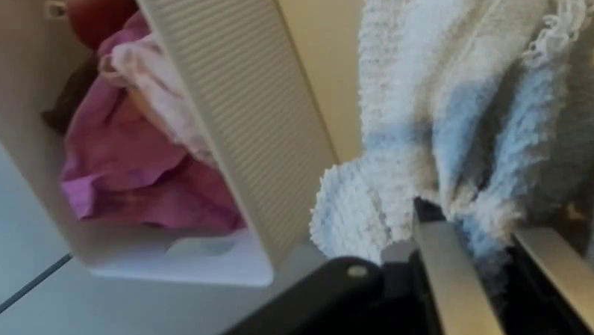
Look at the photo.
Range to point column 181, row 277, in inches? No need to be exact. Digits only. 19
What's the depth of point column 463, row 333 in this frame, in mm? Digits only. 88
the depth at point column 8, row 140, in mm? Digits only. 589
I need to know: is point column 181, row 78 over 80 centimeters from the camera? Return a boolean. false
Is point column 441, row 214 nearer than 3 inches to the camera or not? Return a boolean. false
